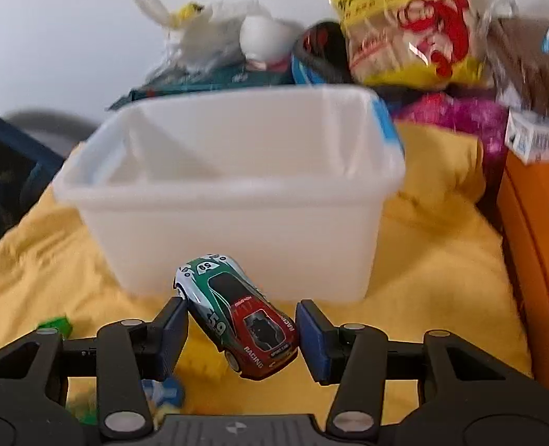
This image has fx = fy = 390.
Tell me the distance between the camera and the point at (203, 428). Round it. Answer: 6 cm
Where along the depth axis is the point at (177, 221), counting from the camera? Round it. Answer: 29 cm
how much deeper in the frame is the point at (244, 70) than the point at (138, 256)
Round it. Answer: 31 cm
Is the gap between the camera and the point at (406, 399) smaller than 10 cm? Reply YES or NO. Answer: NO
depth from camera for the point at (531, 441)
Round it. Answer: 5 cm
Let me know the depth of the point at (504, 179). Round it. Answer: 42 cm
